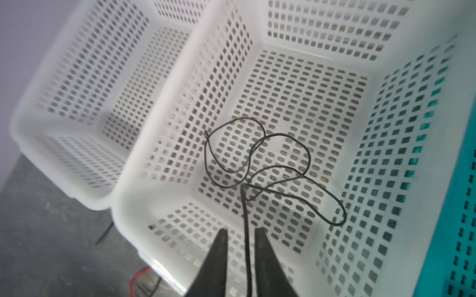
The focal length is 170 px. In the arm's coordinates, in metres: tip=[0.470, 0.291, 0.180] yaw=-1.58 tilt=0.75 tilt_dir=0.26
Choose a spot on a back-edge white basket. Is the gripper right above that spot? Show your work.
Back-edge white basket: pixel (352, 75)
Spot straight below the gripper: (264, 208)
Offset right in the image ≈ 0.138 m
Offset up in the image ≈ 0.175 m
Image right, in the arm's axes = (cos(yaw), sin(yaw)) = (cos(-1.58), sin(-1.58)) = (-0.009, -1.000)
Image up, in the arm's axes = (-sin(yaw), cos(yaw)) = (1.000, -0.009)
Move = offset right × image right + offset up × image up = 0.138 × (-0.009, -1.000) + 0.175 × (1.000, -0.009) = (0.174, -0.140) m
New position = tip + move = (0.470, 0.291) + (0.174, -0.140) = (0.644, 0.151) m
Distance to move = √(0.174² + (-0.140)²) = 0.223 m
Lined up (within 0.02 m)? 0.223 ≥ 0.02, so no
